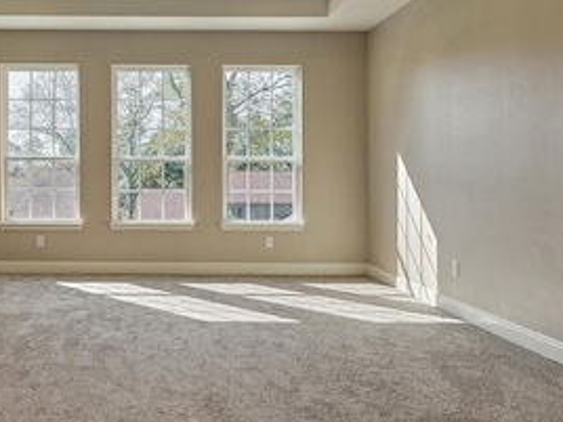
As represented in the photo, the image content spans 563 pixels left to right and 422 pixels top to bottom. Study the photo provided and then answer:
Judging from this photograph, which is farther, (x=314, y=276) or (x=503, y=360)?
(x=314, y=276)

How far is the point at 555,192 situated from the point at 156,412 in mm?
2666

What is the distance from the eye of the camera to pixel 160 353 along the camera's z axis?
11.2 ft

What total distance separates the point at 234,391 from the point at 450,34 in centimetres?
342

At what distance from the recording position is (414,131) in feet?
18.2

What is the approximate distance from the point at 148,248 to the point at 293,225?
163 centimetres

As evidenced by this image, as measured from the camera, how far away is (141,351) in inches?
135

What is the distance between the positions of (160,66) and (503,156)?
3.60m

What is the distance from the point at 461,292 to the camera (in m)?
4.82

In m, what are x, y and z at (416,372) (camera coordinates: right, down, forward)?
(0.68, 0.86, 3.40)

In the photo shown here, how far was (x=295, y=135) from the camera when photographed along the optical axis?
260 inches

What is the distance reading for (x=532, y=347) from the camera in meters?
3.98

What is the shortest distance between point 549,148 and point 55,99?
15.4ft

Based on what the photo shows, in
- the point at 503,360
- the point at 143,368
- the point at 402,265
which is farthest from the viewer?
the point at 402,265

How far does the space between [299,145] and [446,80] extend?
6.53 feet

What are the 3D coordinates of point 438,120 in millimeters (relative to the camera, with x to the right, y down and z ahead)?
(1230, -767, 5132)

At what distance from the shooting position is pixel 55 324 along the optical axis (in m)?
3.92

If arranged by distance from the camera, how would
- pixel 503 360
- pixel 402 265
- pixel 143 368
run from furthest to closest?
pixel 402 265 > pixel 503 360 > pixel 143 368

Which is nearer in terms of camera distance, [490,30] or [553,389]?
[553,389]

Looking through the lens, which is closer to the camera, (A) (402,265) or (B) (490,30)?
(B) (490,30)

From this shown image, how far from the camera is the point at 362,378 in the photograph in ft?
10.6

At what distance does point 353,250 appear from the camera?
676 cm

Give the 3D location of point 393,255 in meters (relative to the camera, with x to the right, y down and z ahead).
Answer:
(1.03, 0.42, 6.10)
